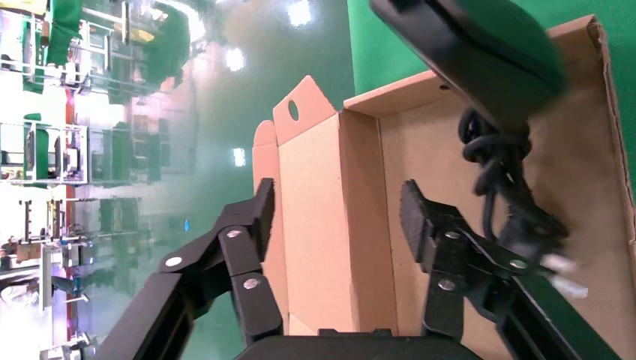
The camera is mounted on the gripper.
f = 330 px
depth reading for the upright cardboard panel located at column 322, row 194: 0.348 m
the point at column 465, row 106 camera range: 0.262 m
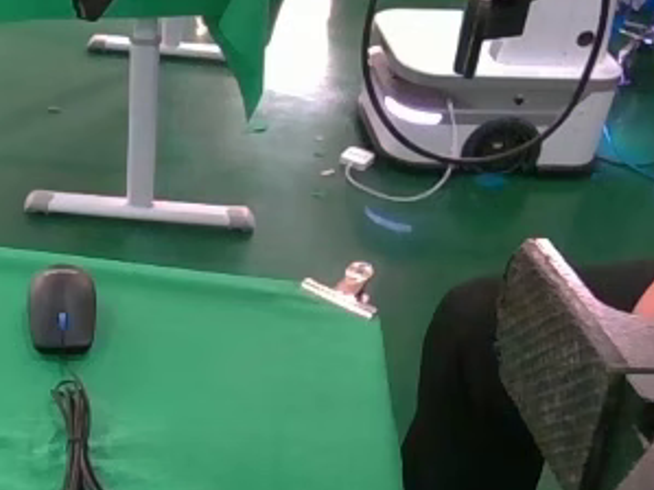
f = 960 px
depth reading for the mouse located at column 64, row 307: 0.811 m
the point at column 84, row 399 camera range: 0.753 m
